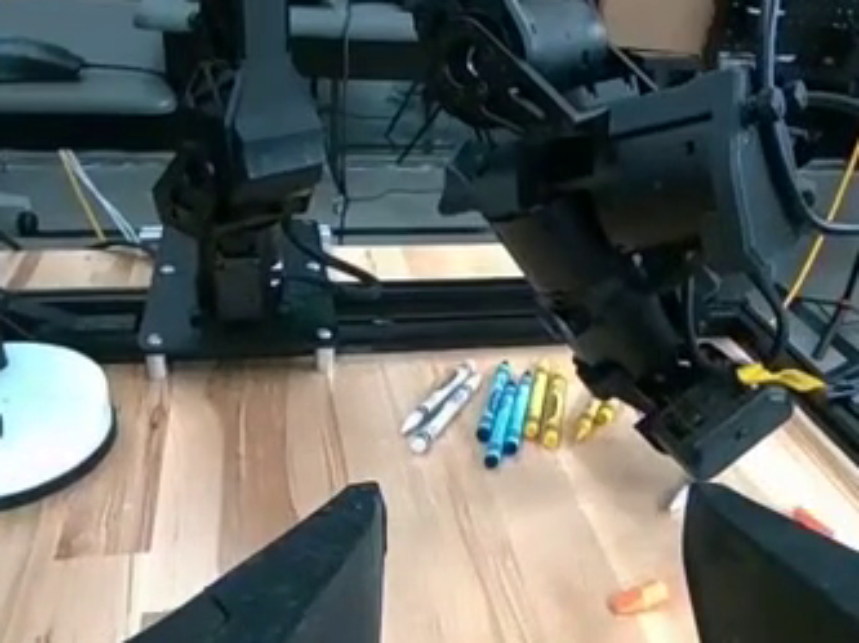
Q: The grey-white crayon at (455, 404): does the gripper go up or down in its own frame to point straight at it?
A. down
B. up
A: A. down
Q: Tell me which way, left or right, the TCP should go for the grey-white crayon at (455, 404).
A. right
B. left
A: B. left
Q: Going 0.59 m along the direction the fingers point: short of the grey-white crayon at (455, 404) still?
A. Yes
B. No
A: B. No
